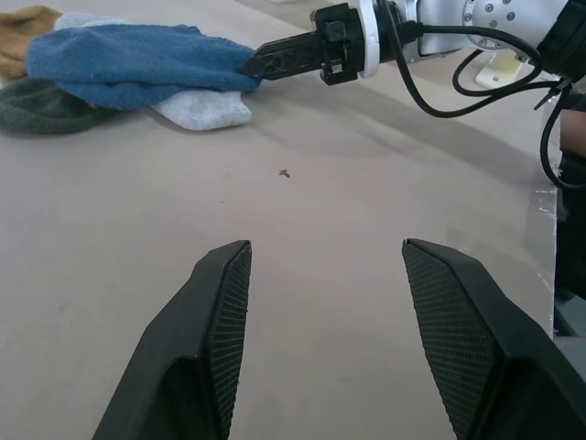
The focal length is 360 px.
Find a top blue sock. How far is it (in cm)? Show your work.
Pixel: (114, 66)
Edge pixels: (27, 67), (238, 67)
Size in the image = 238 - 27 = 211 px
Real size: about 15.1 cm
Depth = focal length * real size / size in the image = 360 * 15.1 / 211 = 25.8 cm
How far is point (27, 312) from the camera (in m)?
0.150
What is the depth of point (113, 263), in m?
0.173
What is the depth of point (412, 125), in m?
0.332
